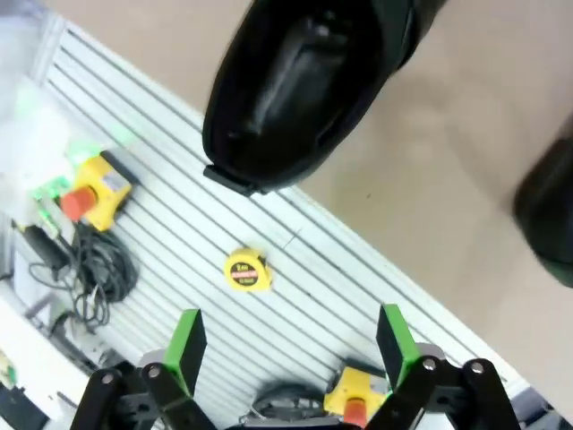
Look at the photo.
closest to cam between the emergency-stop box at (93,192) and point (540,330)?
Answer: point (540,330)
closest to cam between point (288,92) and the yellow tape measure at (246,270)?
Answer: point (288,92)
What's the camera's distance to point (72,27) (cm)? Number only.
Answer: 35.6
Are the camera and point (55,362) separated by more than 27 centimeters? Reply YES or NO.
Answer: YES
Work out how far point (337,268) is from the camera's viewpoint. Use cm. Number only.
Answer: 42.1
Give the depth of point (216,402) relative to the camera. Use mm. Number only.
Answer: 607
